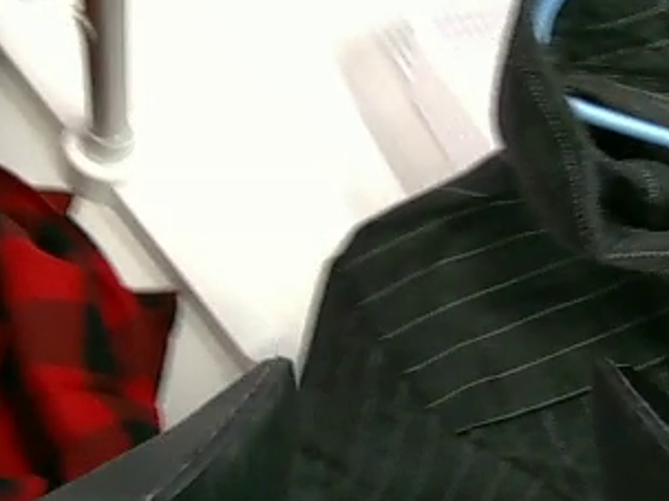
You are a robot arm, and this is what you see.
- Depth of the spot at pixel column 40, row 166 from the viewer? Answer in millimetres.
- 581 mm
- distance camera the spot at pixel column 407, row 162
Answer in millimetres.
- 654 mm
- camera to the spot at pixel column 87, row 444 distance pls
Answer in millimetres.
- 435 mm
